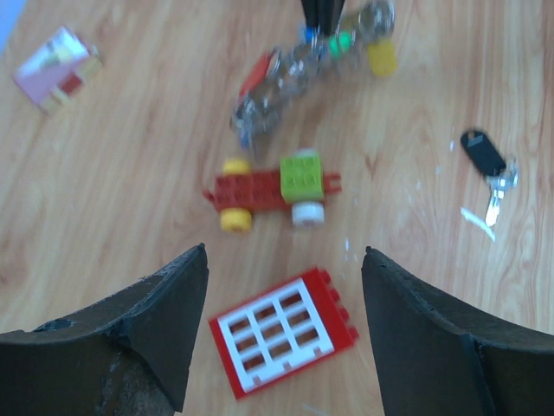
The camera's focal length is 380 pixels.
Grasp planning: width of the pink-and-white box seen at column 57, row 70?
90mm
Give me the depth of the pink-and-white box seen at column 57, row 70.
428mm
